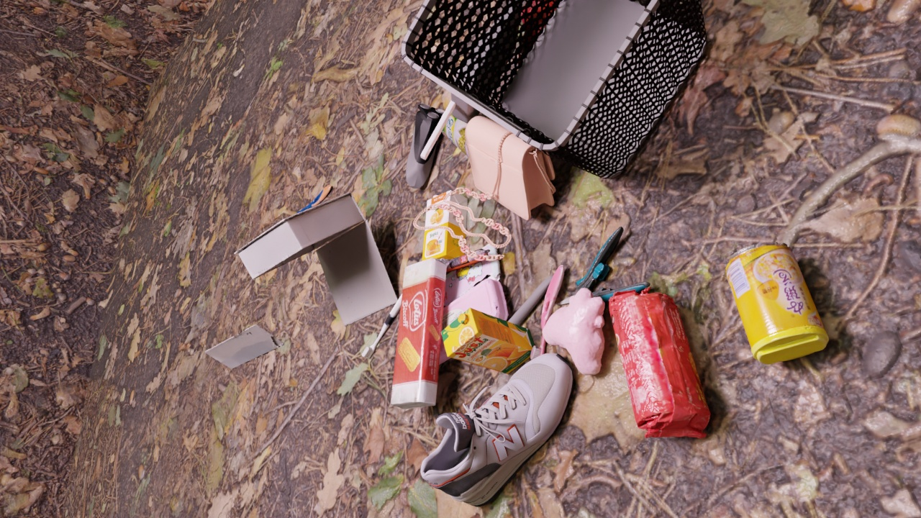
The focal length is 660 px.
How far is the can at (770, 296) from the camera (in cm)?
64.5
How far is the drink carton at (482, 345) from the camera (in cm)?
87.9
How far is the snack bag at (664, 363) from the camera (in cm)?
71.3
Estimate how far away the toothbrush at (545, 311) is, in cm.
88.4
